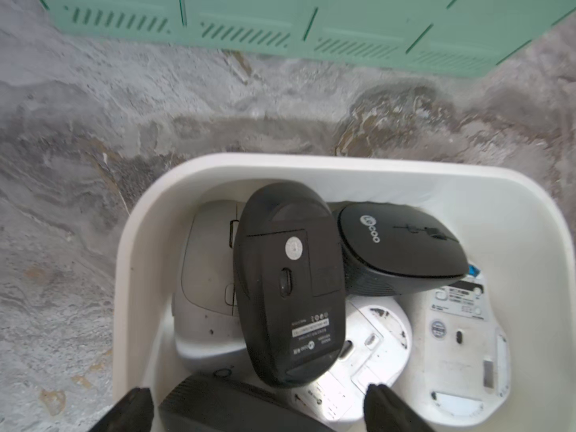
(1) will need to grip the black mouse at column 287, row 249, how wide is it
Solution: 55 mm
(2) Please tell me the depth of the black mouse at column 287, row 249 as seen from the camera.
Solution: 125 mm
